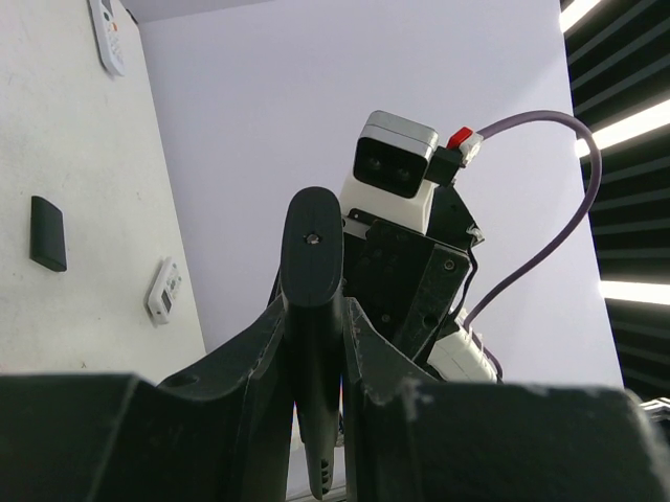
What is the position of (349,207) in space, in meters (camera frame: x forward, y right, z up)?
(0.267, 0.011, 0.031)

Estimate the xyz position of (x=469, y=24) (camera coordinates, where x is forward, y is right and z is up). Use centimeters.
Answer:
(90.2, 30.3, 51.2)

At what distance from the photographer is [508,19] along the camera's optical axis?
0.909 metres

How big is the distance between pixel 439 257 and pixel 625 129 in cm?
221.6

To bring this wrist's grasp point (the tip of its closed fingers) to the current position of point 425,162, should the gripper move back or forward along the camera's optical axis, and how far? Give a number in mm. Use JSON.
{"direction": "forward", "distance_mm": 75}

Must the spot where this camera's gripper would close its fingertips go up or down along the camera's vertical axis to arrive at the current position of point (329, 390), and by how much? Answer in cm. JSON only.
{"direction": "down", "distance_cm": 2.0}

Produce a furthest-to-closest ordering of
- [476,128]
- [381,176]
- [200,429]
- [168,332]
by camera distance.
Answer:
1. [476,128]
2. [168,332]
3. [381,176]
4. [200,429]

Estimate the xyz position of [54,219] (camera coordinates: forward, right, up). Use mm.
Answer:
(382, -260, 34)

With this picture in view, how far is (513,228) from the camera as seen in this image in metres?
0.900

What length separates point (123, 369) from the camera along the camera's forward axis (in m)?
0.462

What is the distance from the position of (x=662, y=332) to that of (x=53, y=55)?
233.9 cm

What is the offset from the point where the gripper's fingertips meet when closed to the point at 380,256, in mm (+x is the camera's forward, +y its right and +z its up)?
(100, 34, 17)

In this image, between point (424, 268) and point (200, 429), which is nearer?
point (200, 429)

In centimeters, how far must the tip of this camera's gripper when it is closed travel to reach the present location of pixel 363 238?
11.2

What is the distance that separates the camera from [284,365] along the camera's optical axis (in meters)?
0.099

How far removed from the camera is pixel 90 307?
1.384 feet

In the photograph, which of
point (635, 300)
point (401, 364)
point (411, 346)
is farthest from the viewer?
point (635, 300)

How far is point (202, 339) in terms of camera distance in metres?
0.801

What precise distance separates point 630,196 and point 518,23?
1665 millimetres

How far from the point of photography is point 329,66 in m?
0.878

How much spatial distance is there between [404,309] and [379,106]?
72.8cm

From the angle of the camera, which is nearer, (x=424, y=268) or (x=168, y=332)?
(x=424, y=268)

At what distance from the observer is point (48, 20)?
0.460 m

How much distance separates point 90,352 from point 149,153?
0.430m

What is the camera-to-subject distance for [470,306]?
88.8 centimetres

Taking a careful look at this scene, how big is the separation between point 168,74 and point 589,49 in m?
2.173
